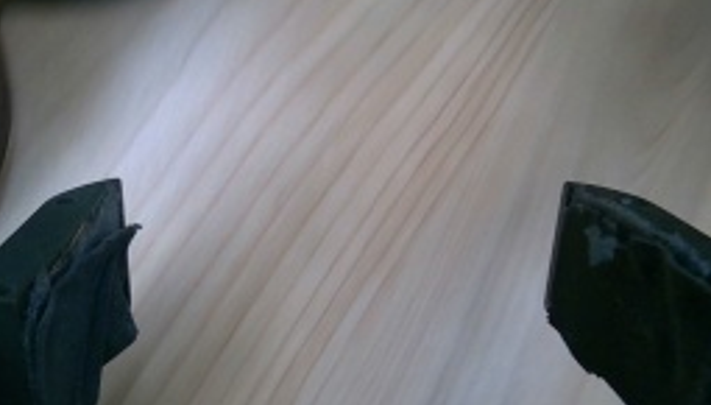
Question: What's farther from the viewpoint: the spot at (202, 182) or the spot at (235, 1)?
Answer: Of the spot at (202, 182) and the spot at (235, 1), the one sitting further away is the spot at (235, 1).

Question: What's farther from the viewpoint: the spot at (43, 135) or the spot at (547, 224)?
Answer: Of the spot at (43, 135) and the spot at (547, 224), the one sitting further away is the spot at (547, 224).

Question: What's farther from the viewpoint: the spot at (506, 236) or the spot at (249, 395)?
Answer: Of the spot at (506, 236) and the spot at (249, 395), the one sitting further away is the spot at (506, 236).

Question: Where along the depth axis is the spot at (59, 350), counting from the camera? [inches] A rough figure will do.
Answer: Along the camera's viewing axis, the spot at (59, 350) is 3 inches out.

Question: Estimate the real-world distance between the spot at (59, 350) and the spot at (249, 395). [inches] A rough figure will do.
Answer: The distance from the spot at (59, 350) to the spot at (249, 395) is 3 inches.

